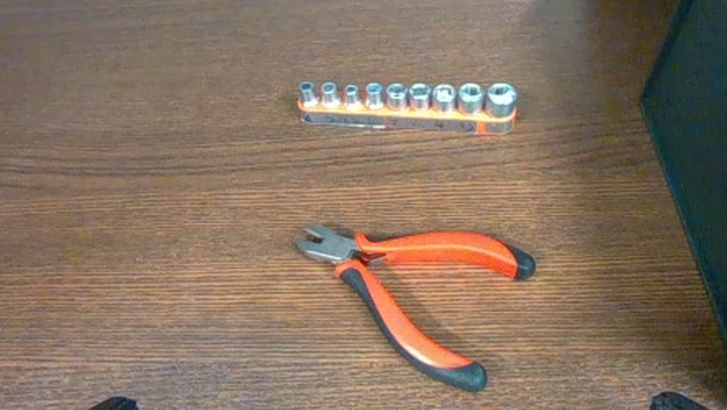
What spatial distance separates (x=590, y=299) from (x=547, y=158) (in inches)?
3.26

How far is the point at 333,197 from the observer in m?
0.279

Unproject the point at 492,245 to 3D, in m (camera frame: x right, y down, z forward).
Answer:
(0.058, 0.018, 0.235)

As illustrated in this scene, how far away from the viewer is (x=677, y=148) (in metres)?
0.255

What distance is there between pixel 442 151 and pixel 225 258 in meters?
0.126

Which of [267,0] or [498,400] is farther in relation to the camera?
[267,0]

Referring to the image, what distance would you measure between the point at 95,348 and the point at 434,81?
0.229m

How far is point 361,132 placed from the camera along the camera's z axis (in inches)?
11.99

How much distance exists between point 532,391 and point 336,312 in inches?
3.60

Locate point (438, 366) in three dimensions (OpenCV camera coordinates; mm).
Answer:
(30, 65, 210)

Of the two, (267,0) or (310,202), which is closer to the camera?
(310,202)

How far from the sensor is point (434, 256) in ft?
0.802

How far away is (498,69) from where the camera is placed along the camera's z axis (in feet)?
1.057

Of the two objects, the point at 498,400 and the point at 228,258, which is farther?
the point at 228,258

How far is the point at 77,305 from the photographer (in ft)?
0.848

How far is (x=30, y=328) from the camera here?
10.01 inches

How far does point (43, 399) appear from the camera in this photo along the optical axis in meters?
0.233

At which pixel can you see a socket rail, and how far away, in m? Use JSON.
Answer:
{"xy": [408, 100], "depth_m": 0.296}
